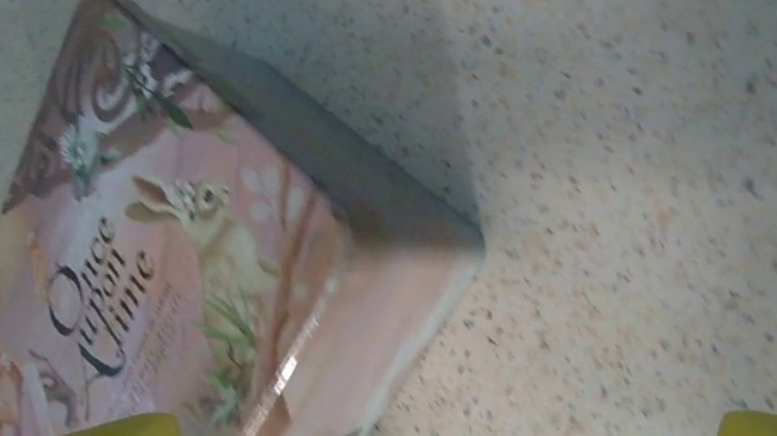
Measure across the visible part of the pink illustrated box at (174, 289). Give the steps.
Real size ≈ 19.0 cm
Endpoints: (9, 187), (378, 415)
Size in pixels = √((378 - 9)² + (415 - 187)²) = 434 px
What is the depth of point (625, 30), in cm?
19.3
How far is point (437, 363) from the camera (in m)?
0.226
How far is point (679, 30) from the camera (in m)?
0.185
